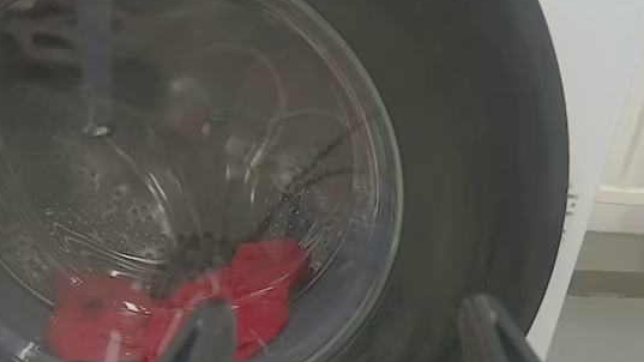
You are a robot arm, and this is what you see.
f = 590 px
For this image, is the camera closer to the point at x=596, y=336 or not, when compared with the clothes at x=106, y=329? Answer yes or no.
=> no
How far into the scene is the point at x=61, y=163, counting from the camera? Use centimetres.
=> 42.4 cm
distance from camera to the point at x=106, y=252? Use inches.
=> 18.1 in
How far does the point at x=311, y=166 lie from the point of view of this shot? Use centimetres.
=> 42.7 cm
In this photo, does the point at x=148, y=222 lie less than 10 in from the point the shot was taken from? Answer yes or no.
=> no
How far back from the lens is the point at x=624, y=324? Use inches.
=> 50.1 in
